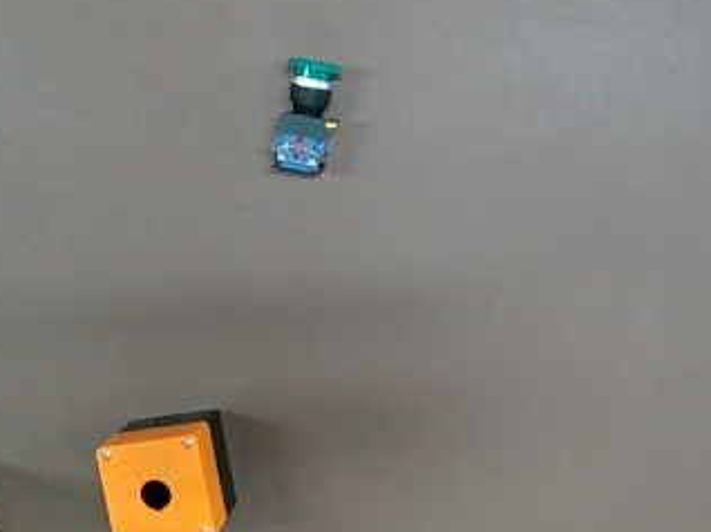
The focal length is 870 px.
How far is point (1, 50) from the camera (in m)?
0.63
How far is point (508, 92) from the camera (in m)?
0.62
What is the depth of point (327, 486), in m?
0.67
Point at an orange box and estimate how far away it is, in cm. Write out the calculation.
Location: (166, 475)
Endpoints: (105, 493), (228, 470)
Apparent size = sqrt((228 - 105)^2 + (493 - 470)^2) = 125 px
Real size ≈ 8.6 cm
Depth = focal length * real size / apparent size = 870 * 8.6 / 125 = 59.9 cm
